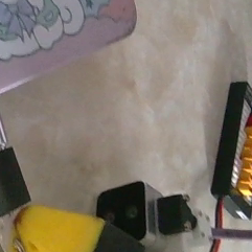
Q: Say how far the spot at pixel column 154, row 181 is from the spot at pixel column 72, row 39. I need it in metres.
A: Roughly 0.21 metres.
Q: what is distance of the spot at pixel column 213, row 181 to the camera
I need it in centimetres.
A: Maybe 46 centimetres.
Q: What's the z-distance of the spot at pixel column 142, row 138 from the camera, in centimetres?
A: I'd say 36 centimetres.
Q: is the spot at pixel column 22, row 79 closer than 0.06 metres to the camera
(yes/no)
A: no
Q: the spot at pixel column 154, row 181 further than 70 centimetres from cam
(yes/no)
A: no
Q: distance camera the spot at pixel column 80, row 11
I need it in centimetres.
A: Close to 18 centimetres.
